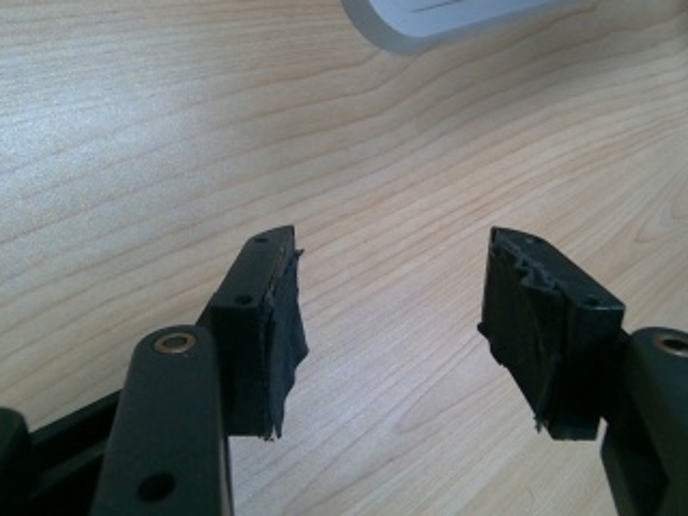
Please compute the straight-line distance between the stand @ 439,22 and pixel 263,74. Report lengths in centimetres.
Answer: Approximately 7.2 cm
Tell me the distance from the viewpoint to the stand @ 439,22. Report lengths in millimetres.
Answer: Approximately 173 mm
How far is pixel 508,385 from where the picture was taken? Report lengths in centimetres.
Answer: Approximately 20.1 cm
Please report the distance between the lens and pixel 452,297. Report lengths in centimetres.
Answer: Approximately 18.6 cm
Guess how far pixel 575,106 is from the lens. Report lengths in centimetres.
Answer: Approximately 23.4 cm
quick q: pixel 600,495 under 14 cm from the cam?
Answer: No
